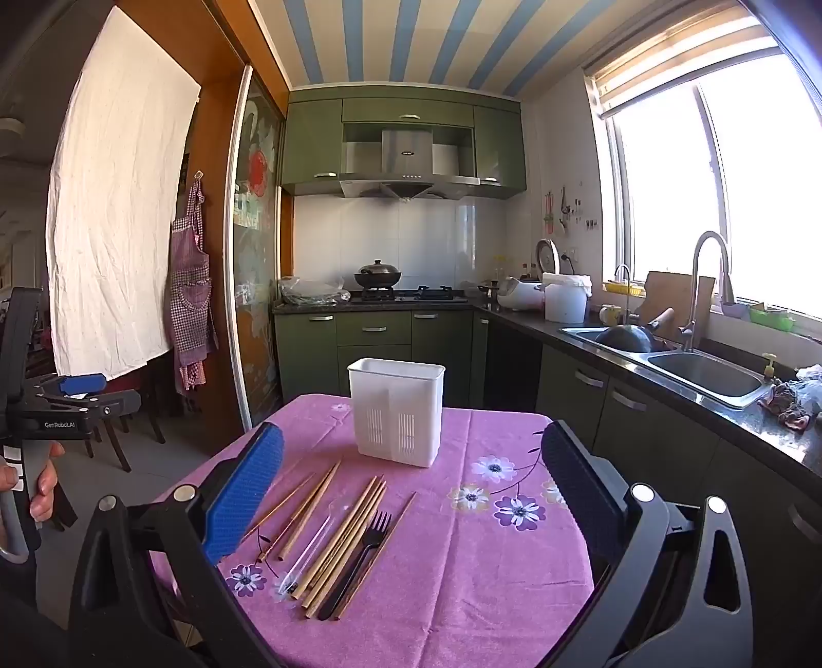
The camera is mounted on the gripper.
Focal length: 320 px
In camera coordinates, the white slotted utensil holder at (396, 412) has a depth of 47.2 cm.
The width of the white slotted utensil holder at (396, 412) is 14.3 cm.
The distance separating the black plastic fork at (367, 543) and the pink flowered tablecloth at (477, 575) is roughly 13.5 cm.
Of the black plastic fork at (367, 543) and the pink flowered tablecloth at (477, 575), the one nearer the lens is the pink flowered tablecloth.
